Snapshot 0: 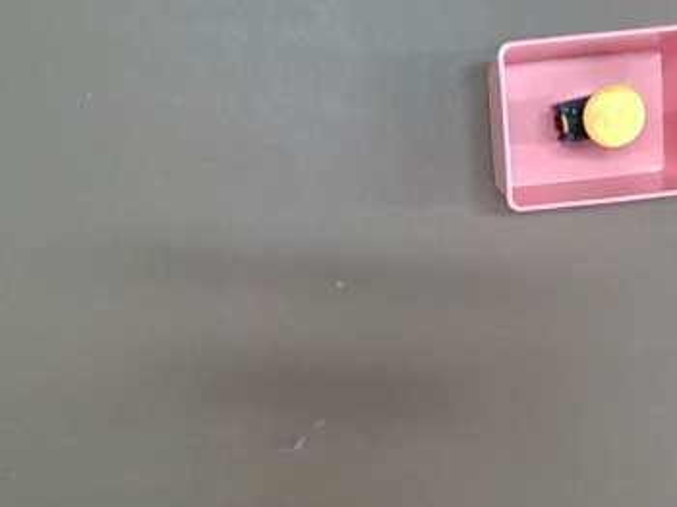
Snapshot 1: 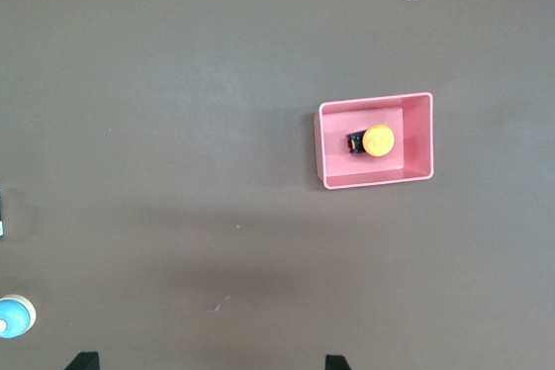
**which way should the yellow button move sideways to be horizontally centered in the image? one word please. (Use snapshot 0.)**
Left.

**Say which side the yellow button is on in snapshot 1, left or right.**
Right.

